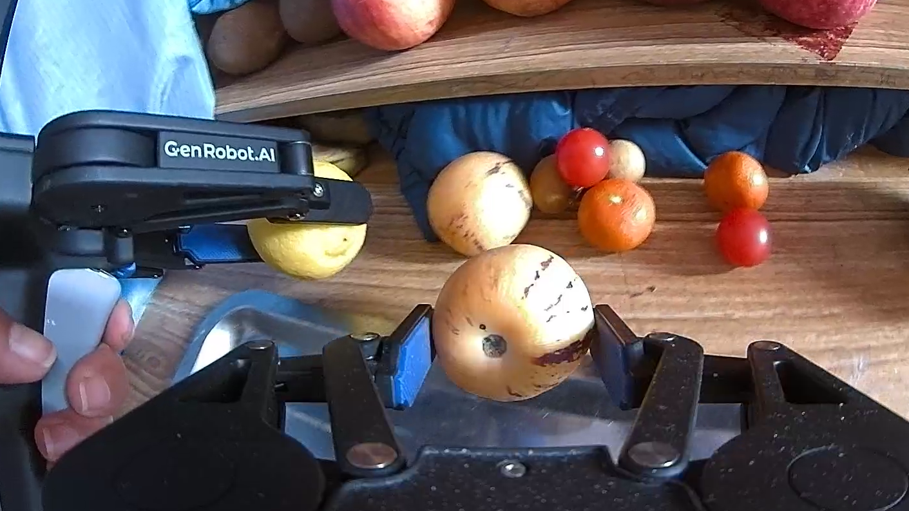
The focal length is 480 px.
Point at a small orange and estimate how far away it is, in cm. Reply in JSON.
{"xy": [616, 208], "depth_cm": 20.1}
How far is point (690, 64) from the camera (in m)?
0.18
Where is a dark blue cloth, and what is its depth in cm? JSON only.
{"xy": [795, 130], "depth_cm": 20.1}
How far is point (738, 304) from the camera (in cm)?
18.0
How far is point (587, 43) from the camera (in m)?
0.21
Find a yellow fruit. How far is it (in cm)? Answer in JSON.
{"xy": [298, 249], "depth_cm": 18.7}
